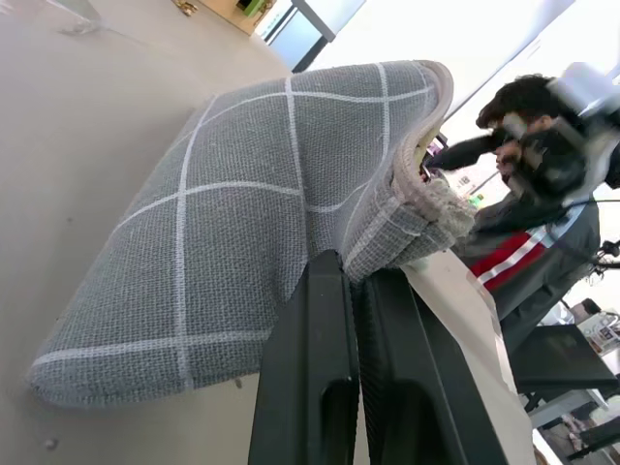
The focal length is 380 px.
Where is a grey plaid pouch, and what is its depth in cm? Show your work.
Pixel: (262, 242)
Opposite edges: (30, 367), (452, 94)
Size in the image = sqrt((452 - 30)^2 + (367 - 94)^2) = 503 px
Physical size: about 13.2 cm
Distance from the camera = focal length * physical size / size in the image = 380 * 13.2 / 503 = 10.0 cm
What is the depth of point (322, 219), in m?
0.114
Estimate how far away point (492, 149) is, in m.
0.295
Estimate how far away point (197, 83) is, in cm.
28.9
